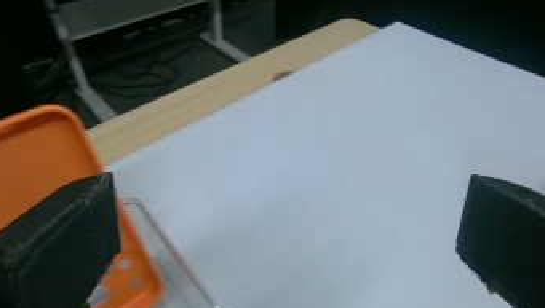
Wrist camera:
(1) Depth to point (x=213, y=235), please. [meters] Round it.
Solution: About 0.29 m from the camera.
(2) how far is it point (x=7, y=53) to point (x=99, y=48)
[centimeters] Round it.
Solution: Close to 77 cm.
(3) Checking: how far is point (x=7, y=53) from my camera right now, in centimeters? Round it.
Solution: Looks like 112 cm.
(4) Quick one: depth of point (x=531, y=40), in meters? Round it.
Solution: Its depth is about 0.70 m.
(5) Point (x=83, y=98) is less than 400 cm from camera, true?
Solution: Yes.
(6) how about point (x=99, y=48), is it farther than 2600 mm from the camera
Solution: No.
